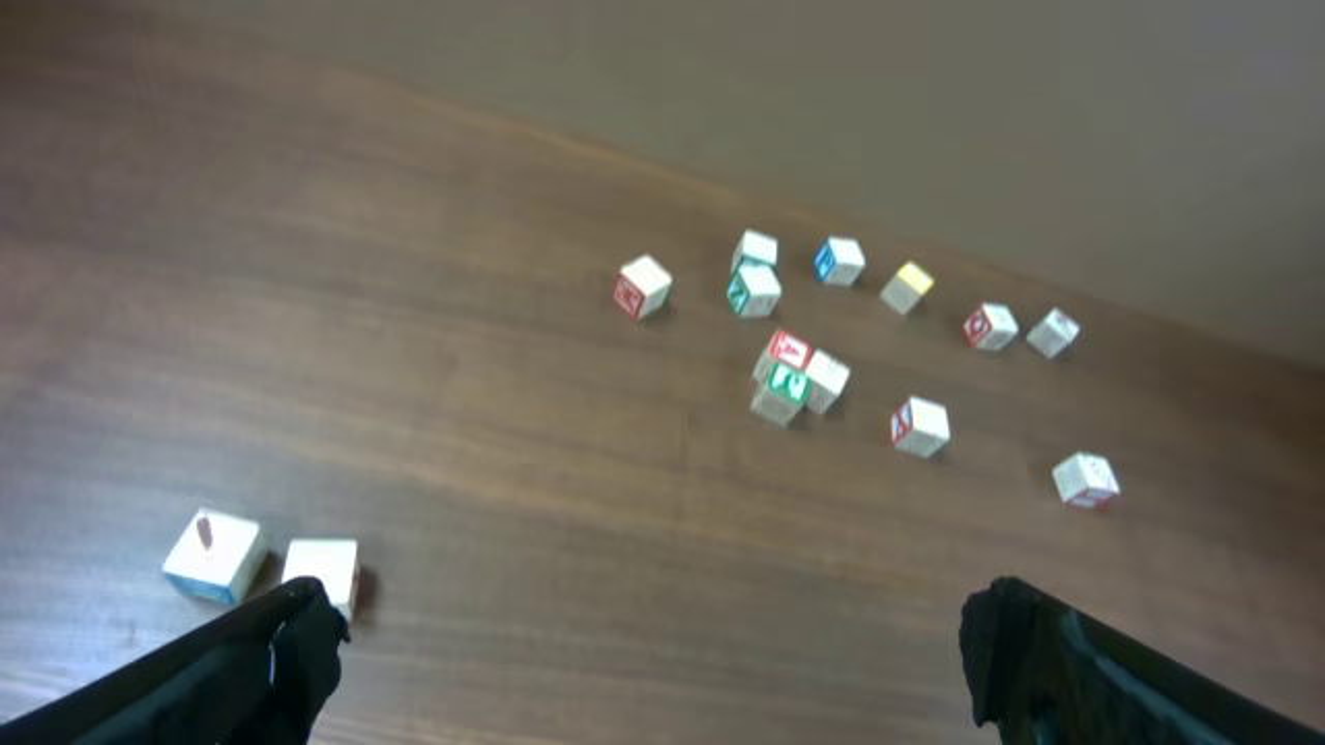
Operator: Which is at a greater distance from the camera, the whitish block located at <218, 551> or the sketch cube located at <990, 323>? Format: JSON
Robot: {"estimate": "sketch cube"}
Operator: Measured side to side, is the whitish block located at <218, 551> larger than 6.6 centimetres? Format: JSON
Robot: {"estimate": false}
Operator: Tell me the distance between the sketch cube located at <990, 323> and the whitish block located at <218, 551>. (Unit: cm) Format: JSON
Robot: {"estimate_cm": 59.2}
